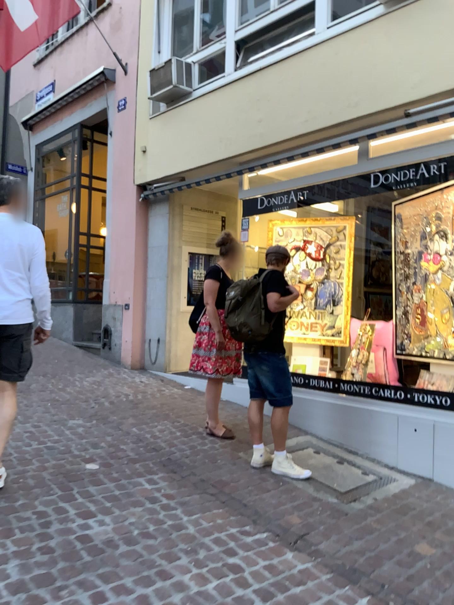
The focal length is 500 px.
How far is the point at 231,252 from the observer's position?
14.6ft

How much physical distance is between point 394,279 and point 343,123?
4.93 feet

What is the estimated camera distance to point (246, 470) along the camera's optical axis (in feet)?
11.9

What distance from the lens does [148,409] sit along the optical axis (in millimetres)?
4770

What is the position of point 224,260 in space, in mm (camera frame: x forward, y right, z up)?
(4418, -13, 315)

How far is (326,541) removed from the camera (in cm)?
281

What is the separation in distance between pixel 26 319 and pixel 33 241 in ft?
1.60

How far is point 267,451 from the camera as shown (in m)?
3.83

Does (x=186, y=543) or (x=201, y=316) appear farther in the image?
(x=201, y=316)

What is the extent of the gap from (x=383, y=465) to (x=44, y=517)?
2.60 meters

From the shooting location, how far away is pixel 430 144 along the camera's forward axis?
4.07 metres

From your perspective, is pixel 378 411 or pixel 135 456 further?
pixel 378 411

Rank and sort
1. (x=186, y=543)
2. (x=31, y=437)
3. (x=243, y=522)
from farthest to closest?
1. (x=31, y=437)
2. (x=243, y=522)
3. (x=186, y=543)

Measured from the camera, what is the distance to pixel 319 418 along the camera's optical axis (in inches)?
179

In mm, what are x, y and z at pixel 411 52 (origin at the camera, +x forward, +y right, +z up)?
(3855, 1416, 1865)

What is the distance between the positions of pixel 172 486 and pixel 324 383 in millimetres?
1953

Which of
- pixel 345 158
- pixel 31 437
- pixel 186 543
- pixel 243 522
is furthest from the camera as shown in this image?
pixel 345 158

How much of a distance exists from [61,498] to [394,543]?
1902 millimetres

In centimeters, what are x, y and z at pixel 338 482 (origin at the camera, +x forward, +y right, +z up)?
(359, 80, -133)

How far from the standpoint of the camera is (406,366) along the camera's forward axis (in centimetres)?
463

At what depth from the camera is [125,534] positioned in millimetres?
2584

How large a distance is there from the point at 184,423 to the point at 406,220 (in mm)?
2723

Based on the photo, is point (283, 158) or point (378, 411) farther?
point (283, 158)
